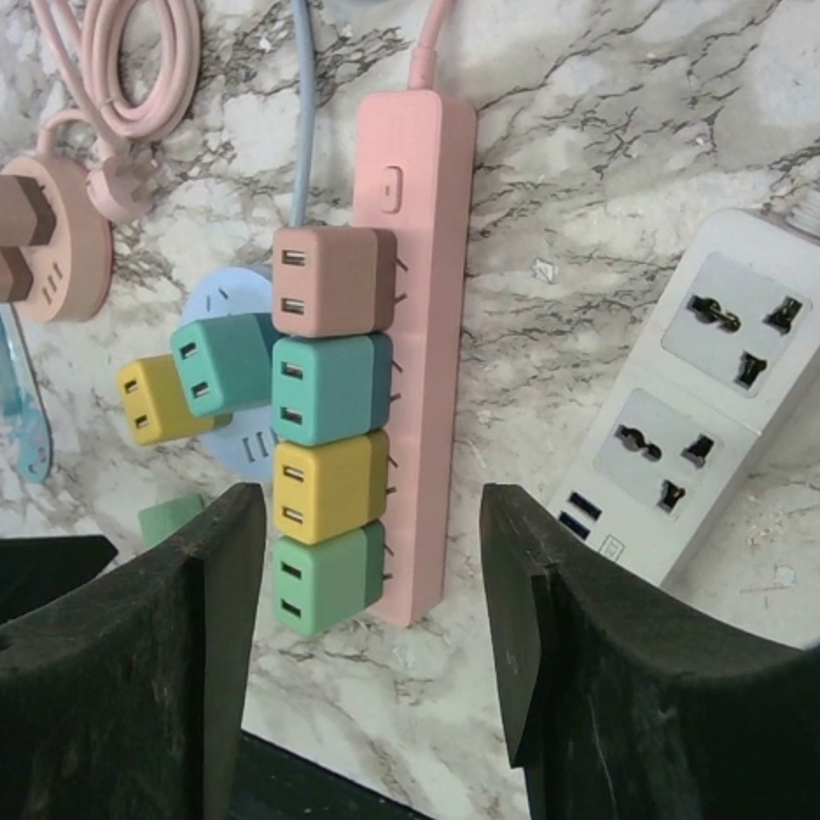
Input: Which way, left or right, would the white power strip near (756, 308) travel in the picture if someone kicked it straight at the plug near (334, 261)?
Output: left
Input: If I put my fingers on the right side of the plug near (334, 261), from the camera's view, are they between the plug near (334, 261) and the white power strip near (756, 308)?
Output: yes
